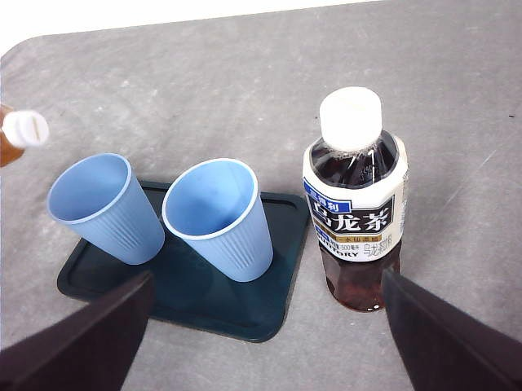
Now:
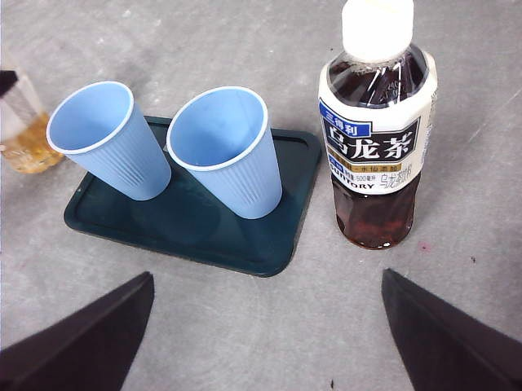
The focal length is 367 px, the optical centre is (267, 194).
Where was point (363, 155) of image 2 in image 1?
[345, 227]
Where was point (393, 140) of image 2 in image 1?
[372, 215]
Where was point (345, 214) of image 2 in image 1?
[334, 278]
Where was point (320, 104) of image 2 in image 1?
[305, 182]
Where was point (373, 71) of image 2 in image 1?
[350, 157]
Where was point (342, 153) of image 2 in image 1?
[327, 225]
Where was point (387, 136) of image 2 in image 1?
[366, 212]
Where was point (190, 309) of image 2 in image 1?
[182, 379]
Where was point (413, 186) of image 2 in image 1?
[396, 253]
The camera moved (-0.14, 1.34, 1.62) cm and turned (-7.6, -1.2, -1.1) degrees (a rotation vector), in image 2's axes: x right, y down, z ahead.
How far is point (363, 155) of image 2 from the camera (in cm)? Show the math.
Match in image 1: (345, 227)
Lens distortion: small
Without the rotation = (345, 227) rotated by (7.6, 1.2, 1.1) degrees = (353, 180)
Disparity in y = 180 − 155 = 25 px
Pixels from centre = 180 − 194 = -14 px
Depth = (focal length × move down − pixels from centre × move ahead) / disparity = (367 × 1.34 − (-14) × 1.62) / 25 = (491.78 − (-22.68)) / 25 = 514.46 / 25 = 20.6 cm
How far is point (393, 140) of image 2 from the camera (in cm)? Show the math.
Match in image 1: (372, 215)
Lens distortion: small
Without the rotation = (372, 215) rotated by (7.6, 1.2, 1.1) degrees = (381, 168)
Disparity in y = 168 − 140 = 28 px
Pixels from centre = 168 − 194 = -26 px
Depth = (focal length × move down − pixels from centre × move ahead) / disparity = (367 × 1.34 − (-26) × 1.62) / 28 = (491.78 − (-42.12)) / 28 = 533.9 / 28 = 19.1 cm
